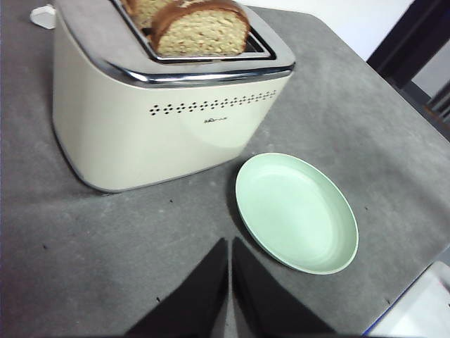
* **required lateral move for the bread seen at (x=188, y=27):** left
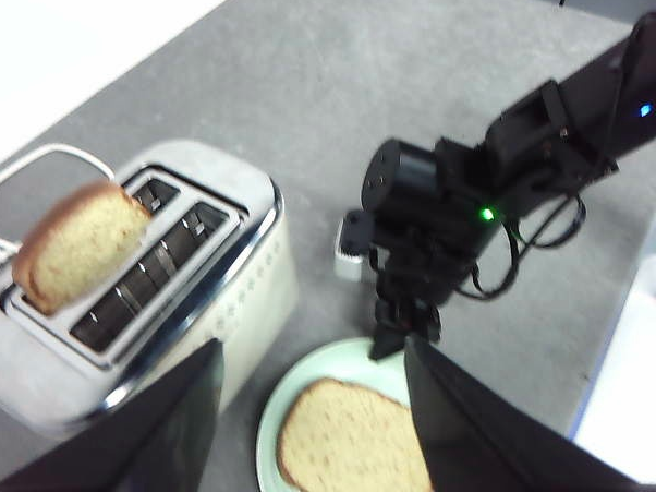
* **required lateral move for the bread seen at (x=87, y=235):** left
